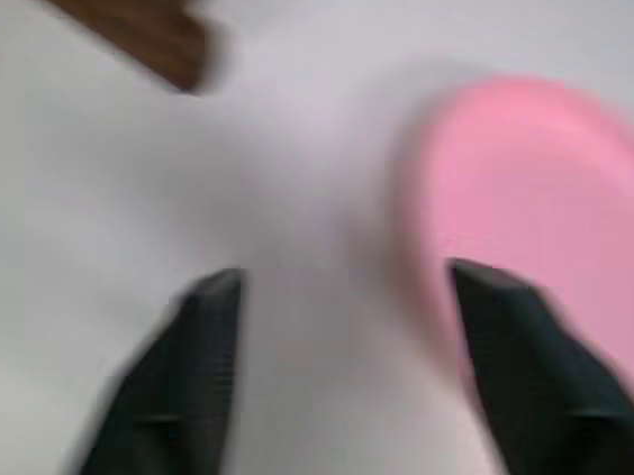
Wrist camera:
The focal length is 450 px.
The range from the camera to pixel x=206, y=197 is 6.4 inches.
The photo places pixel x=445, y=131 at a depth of 8.3 inches.
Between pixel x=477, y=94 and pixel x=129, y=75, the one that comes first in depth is pixel x=129, y=75.
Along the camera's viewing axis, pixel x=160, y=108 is 6.7 inches out.
